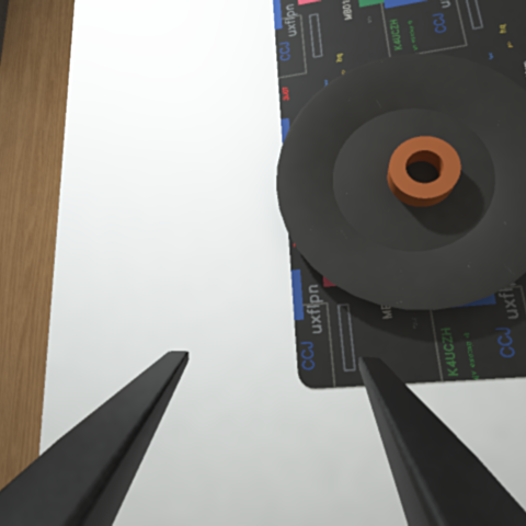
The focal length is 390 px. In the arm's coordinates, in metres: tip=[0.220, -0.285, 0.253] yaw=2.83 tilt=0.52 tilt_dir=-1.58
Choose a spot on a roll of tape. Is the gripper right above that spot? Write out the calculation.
Roll of tape: at (432, 156)
Where the gripper would land: (317, 361)
Error right in the picture ~ 0.101 m
Error up in the picture ~ 0.181 m
Picture right, in the arm's axes = (cos(yaw), sin(yaw)) = (cos(2.83), sin(2.83)) = (-0.952, 0.307)
Picture up, in the arm's axes = (-sin(yaw), cos(yaw)) = (-0.307, -0.952)
Move = error right * picture right + error up * picture up = 0.101 * (-0.952, 0.307) + 0.181 * (-0.307, -0.952) = (-0.152, -0.141) m
Goal = tip + move = (0.220, -0.285) + (-0.152, -0.141) = (0.068, -0.426) m
Length of the move = sqrt((-0.152)**2 + (-0.141)**2) = 0.207 m
Lined up (within 0.02 m)? 0.207 >= 0.02, so no
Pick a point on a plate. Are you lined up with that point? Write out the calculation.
Plate: at (443, 236)
Where the gripper would land: (317, 361)
Error right in the picture ~ 0.109 m
Error up in the picture ~ 0.110 m
Picture right, in the arm's axes = (cos(yaw), sin(yaw)) = (cos(2.83), sin(2.83)) = (-0.952, 0.307)
Picture up, in the arm's axes = (-sin(yaw), cos(yaw)) = (-0.307, -0.952)
Move = error right * picture right + error up * picture up = 0.109 * (-0.952, 0.307) + 0.110 * (-0.307, -0.952) = (-0.138, -0.071) m
Goal = tip + move = (0.220, -0.285) + (-0.138, -0.071) = (0.082, -0.356) m
Length of the move = sqrt((-0.138)**2 + (-0.071)**2) = 0.155 m
Lined up (within 0.02 m)? 0.155 >= 0.02, so no
